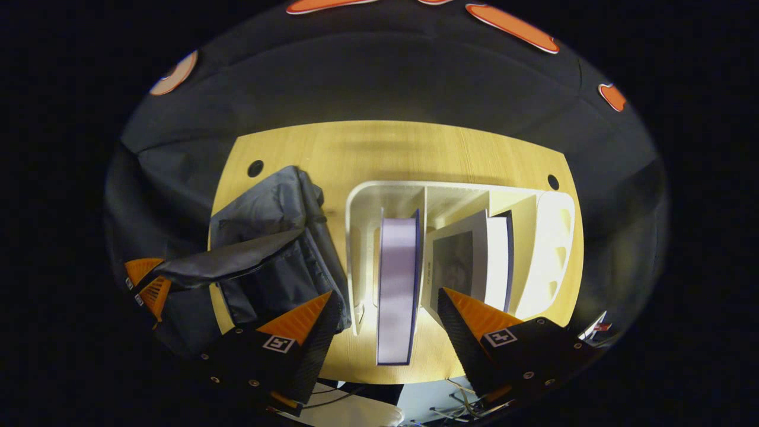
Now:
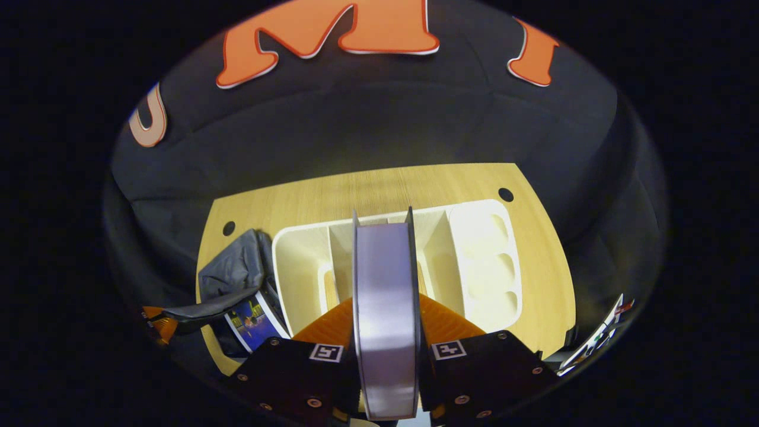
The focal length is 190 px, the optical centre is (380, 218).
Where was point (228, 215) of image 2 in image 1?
[255, 154]
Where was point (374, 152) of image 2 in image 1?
[447, 107]
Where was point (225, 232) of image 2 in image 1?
[250, 173]
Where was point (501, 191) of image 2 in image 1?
[550, 177]
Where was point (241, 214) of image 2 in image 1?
[272, 152]
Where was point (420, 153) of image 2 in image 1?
[490, 120]
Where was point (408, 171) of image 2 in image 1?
[471, 133]
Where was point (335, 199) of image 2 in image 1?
[391, 147]
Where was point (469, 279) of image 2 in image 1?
[531, 263]
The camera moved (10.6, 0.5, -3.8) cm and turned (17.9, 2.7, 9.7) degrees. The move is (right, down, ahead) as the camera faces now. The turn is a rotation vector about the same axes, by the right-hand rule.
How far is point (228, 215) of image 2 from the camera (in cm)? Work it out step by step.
Match in image 1: (255, 154)
Lens distortion: too large to triangulate
Depth by eye ~ 48.3 cm
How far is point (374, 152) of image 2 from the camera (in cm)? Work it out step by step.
Match in image 1: (447, 107)
Lens distortion: too large to triangulate
Depth by eye ~ 45.1 cm
